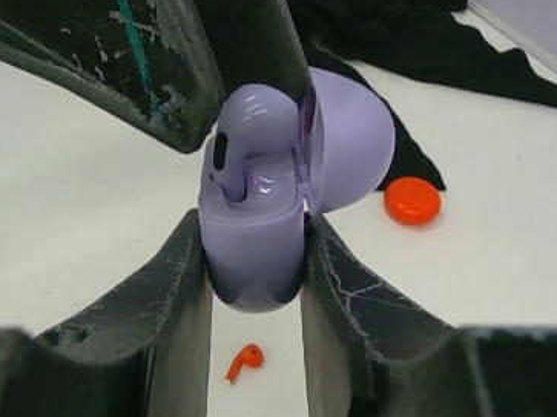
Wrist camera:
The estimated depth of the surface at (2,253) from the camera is 479 millimeters.
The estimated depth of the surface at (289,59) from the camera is 122 millimeters.
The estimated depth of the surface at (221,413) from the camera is 405 millimeters.
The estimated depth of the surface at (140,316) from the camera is 84 millimeters.
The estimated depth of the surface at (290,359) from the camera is 434 millimeters.
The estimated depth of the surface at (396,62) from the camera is 674 millimeters.
